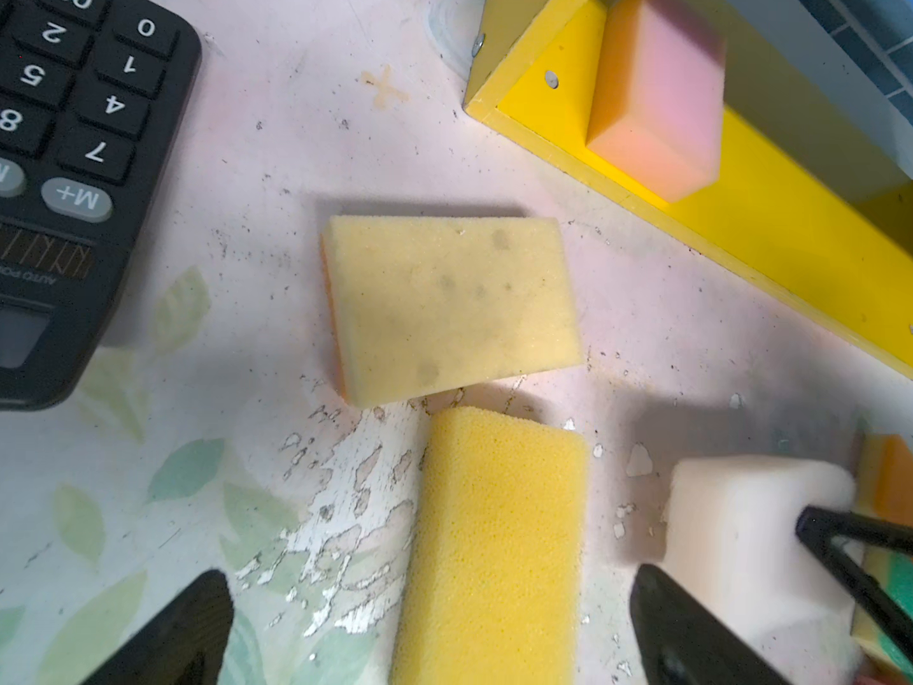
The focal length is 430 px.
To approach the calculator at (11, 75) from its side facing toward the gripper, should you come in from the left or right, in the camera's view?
right

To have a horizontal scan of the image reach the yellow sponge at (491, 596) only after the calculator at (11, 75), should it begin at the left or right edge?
left

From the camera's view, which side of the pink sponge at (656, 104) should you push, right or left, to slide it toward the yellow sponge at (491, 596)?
right

